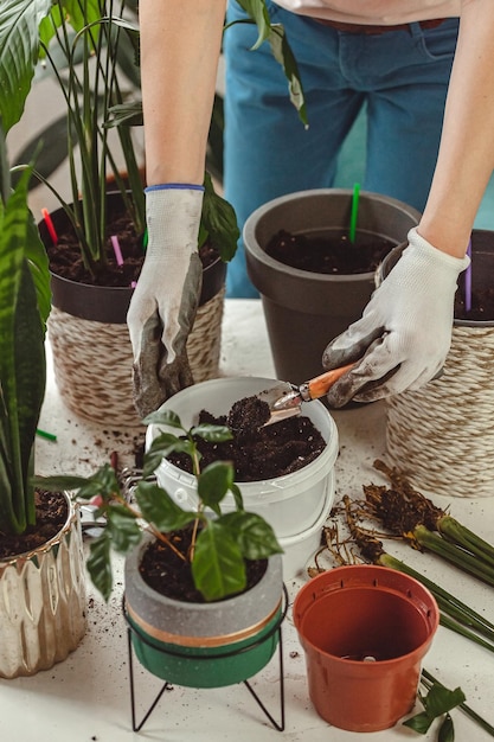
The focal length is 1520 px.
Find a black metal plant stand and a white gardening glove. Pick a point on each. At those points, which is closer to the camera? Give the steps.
Black metal plant stand: pixel (201, 658), depth: about 127.3 cm
White gardening glove: pixel (165, 295), depth: about 154.7 cm
Depths: 127.3 < 154.7
Closer to the camera: black metal plant stand
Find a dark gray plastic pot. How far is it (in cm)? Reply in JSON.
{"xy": [306, 290], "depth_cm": 166.2}
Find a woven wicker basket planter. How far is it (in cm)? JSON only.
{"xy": [110, 341], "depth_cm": 165.7}
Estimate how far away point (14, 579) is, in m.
1.355
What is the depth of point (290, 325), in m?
1.710
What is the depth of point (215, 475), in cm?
122.7
